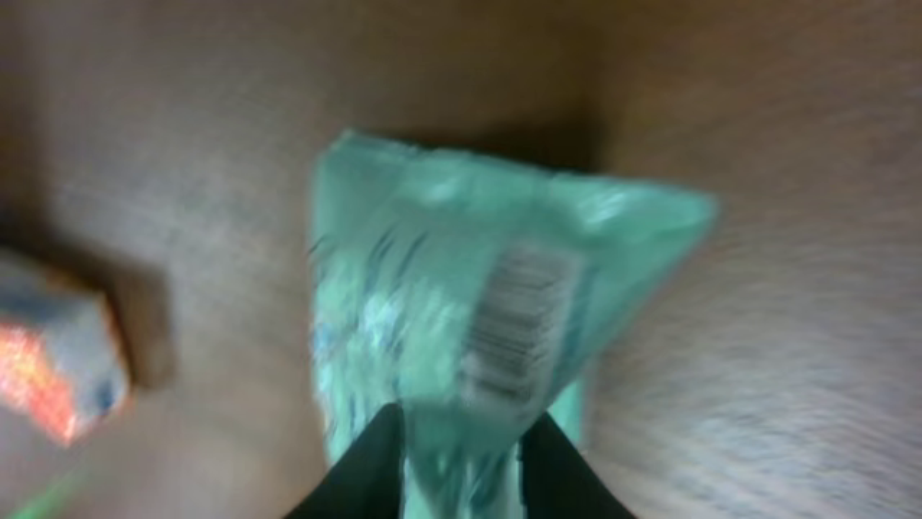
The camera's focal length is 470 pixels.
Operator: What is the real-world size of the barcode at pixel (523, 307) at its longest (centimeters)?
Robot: 2.8 cm.
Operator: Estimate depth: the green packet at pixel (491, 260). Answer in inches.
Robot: 3.2 in.
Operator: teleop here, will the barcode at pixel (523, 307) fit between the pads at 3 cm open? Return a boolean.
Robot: True
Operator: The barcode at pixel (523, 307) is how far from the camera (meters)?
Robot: 0.076 m.
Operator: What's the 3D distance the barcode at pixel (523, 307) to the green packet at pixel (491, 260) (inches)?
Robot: 0.4 in.
